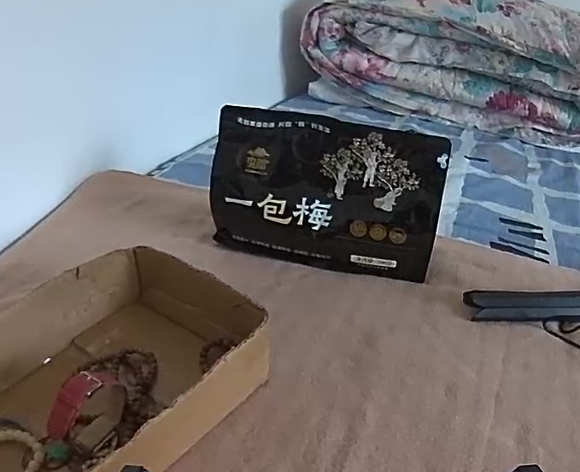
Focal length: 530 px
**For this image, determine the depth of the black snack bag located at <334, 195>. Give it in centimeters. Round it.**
52cm

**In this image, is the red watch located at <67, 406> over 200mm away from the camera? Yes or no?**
Yes

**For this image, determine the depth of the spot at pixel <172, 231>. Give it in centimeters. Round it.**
60cm

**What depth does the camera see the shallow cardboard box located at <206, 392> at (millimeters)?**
322mm

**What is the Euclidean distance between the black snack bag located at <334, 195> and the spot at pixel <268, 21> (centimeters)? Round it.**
71cm

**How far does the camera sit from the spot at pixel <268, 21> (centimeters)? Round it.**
109cm

